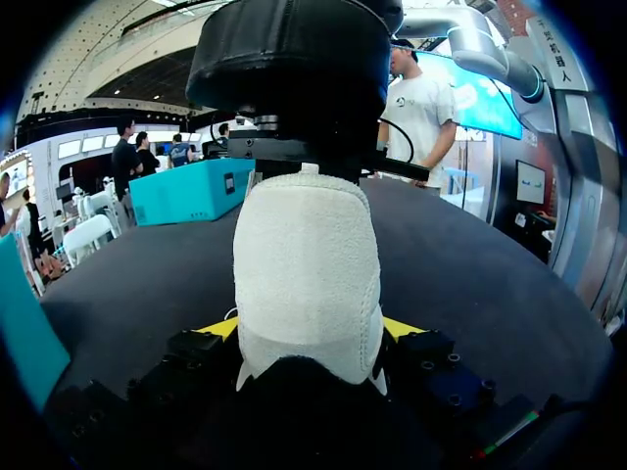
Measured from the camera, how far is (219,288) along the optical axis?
209 millimetres

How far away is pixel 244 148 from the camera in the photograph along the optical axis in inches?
4.12

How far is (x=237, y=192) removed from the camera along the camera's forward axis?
55.8 centimetres

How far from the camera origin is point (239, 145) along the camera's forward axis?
104 mm

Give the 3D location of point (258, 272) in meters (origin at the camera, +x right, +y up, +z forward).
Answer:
(-0.019, -0.012, 0.070)

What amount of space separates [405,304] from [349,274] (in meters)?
0.138

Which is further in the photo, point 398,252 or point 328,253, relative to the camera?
point 398,252

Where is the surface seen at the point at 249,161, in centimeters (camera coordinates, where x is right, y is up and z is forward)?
(-20.9, 26.2, 63.5)

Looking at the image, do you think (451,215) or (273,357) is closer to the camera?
(273,357)

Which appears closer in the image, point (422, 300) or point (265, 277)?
point (265, 277)

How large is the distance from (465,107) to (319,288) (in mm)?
1798

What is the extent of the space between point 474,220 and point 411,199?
0.713 ft

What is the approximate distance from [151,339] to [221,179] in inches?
16.41

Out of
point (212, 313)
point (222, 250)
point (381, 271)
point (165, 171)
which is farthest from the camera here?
point (165, 171)

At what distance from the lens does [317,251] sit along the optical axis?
0.066m

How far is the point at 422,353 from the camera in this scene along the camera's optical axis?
0.205 ft

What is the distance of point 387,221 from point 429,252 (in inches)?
5.33

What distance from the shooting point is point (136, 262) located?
0.259m

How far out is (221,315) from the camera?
0.556 ft

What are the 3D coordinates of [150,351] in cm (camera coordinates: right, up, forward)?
(-13.8, -9.5, 11.7)

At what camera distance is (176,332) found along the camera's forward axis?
143mm

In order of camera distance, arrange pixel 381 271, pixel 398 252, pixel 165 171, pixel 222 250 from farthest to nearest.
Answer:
pixel 165 171 > pixel 222 250 > pixel 398 252 > pixel 381 271
